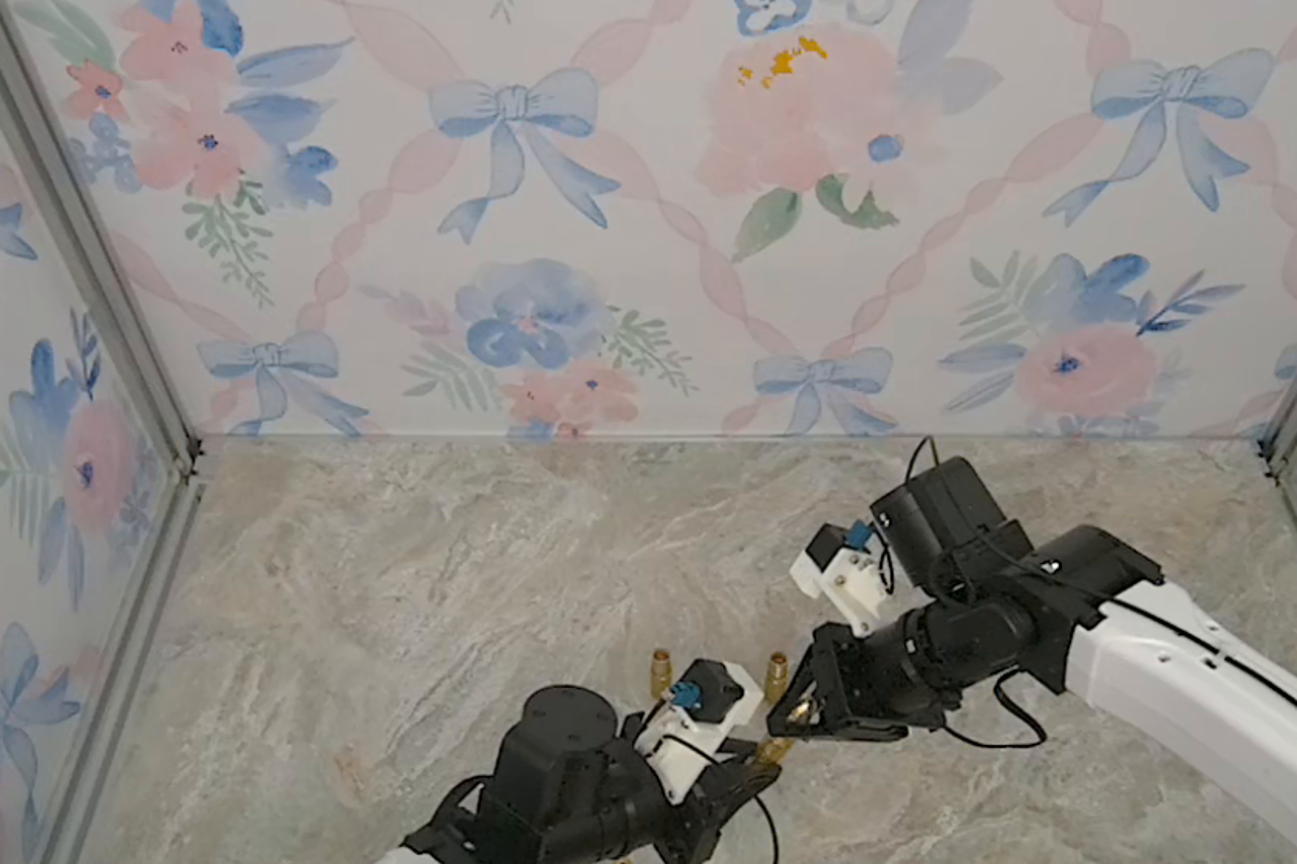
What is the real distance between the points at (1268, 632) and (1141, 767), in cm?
21.1
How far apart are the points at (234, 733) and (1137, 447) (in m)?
0.95
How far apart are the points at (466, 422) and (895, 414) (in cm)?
46.5
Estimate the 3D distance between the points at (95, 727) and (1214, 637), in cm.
95.4
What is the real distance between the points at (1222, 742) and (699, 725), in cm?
29.8
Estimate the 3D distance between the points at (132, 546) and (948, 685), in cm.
87.9
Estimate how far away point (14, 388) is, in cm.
98.0
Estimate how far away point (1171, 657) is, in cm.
55.4
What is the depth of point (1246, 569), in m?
1.13
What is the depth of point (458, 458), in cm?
122.7
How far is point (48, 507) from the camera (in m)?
1.03
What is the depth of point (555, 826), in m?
0.67
